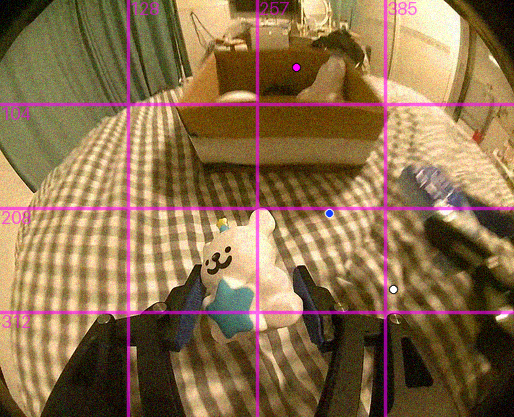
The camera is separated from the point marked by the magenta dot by 24.2 cm.
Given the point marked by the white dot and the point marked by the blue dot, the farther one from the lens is the point marked by the blue dot.
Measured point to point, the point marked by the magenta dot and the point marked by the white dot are 32.7 cm apart.
